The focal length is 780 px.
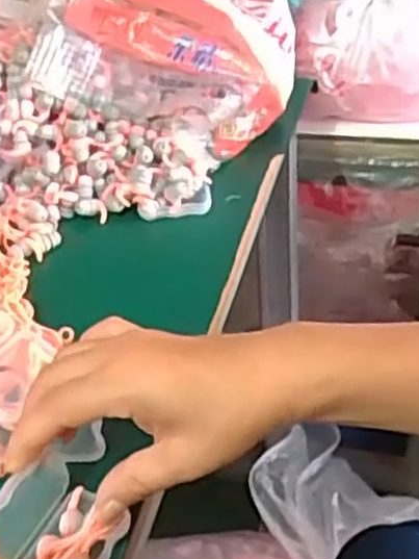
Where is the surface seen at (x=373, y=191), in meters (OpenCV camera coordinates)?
(0.175, -0.095, 0.842)

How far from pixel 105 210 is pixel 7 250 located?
79 mm

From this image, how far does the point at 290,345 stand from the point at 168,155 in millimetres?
272

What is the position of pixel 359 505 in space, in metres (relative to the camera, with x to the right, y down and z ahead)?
(0.183, 0.276, 0.985)

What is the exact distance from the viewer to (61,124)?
61.4 cm

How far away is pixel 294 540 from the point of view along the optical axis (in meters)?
0.996

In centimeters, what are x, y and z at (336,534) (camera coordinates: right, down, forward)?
(15.4, 31.1, 98.3)

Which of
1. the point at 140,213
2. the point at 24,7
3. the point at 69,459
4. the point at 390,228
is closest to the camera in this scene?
the point at 69,459

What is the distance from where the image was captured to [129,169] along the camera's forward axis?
23.74 inches

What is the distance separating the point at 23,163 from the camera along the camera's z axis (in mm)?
610

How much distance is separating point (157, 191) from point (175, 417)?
0.898ft

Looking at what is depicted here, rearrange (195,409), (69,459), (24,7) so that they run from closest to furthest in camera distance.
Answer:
(195,409)
(69,459)
(24,7)

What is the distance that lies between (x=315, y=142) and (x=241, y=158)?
0.660 feet

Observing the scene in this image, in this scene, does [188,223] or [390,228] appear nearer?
[188,223]

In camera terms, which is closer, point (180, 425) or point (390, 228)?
point (180, 425)

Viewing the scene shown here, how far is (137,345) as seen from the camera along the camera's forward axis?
1.195ft

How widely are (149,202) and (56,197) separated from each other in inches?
2.85

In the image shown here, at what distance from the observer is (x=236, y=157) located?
2.124 ft

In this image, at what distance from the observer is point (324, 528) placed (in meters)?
0.989

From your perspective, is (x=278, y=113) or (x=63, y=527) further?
(x=278, y=113)

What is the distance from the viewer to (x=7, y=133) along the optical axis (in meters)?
0.596

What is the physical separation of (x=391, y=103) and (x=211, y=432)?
534mm

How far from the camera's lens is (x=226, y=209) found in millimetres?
601
